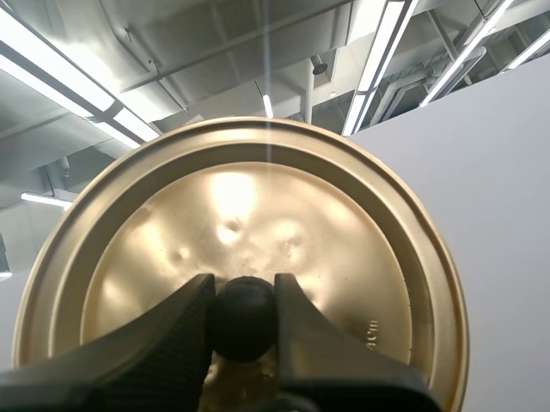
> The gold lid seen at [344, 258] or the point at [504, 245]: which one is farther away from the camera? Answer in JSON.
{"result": "point at [504, 245]"}
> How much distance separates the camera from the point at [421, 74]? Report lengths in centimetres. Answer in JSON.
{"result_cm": 352.6}
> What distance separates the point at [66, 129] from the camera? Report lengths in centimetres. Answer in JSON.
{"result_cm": 230.9}
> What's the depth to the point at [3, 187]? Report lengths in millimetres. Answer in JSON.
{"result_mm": 2682}
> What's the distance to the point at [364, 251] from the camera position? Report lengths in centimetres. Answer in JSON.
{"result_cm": 14.0}
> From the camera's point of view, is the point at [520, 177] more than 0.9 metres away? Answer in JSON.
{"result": false}
